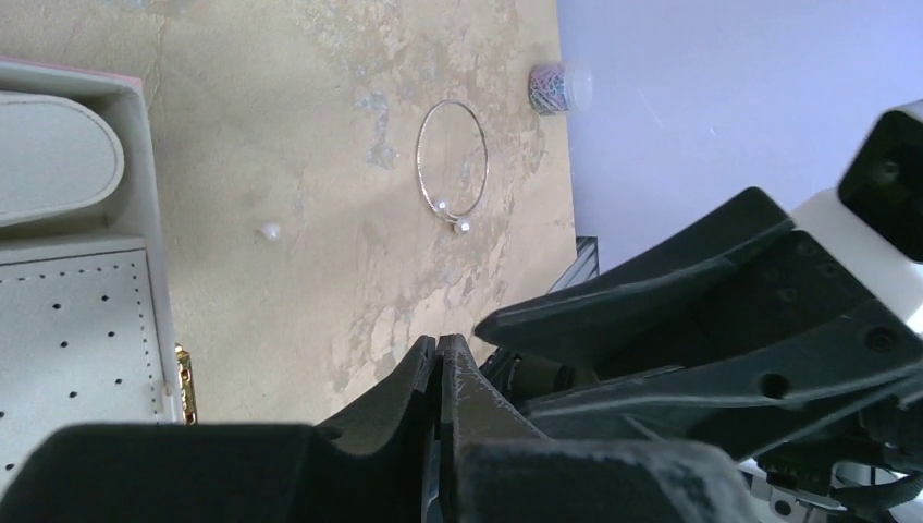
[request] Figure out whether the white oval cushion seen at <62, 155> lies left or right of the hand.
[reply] Left!
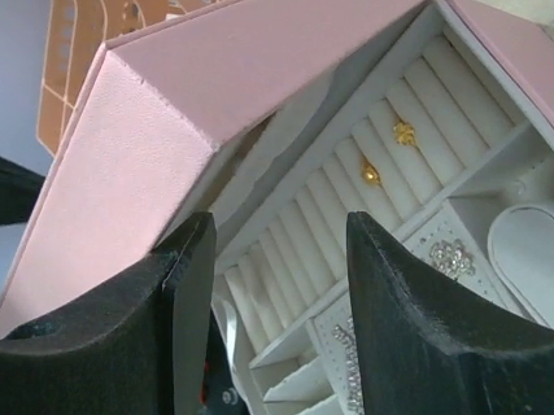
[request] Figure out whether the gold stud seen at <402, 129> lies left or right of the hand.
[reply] Right!
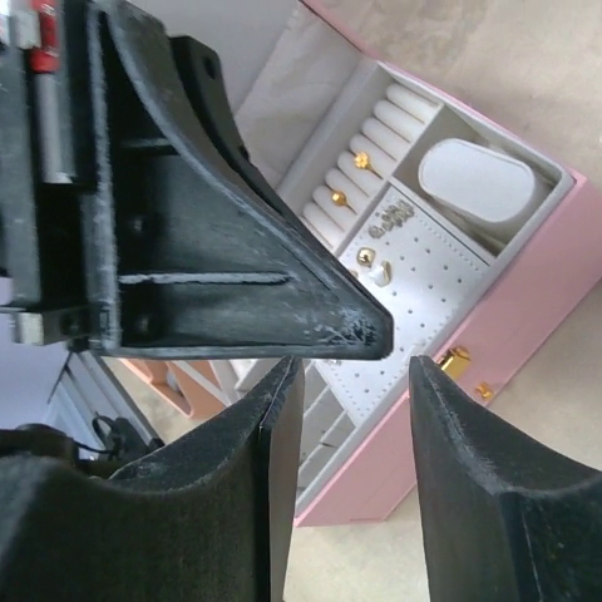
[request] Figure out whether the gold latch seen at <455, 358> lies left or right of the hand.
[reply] Right!
